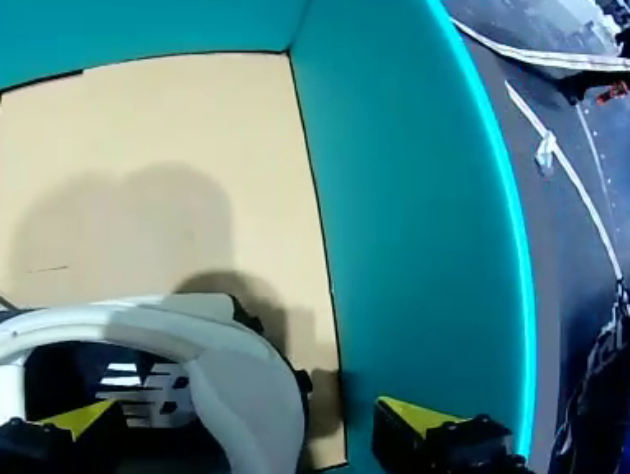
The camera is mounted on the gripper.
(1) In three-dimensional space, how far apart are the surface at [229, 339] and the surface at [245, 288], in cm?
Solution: 10.5 centimeters
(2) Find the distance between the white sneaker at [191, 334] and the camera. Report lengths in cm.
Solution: 8.7 centimeters
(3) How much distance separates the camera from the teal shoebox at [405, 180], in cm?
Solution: 13.4 centimeters
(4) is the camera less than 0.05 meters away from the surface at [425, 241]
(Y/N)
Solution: N
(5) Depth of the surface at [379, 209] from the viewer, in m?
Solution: 0.155 meters
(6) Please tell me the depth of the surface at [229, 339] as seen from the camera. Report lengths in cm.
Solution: 9.0 centimeters
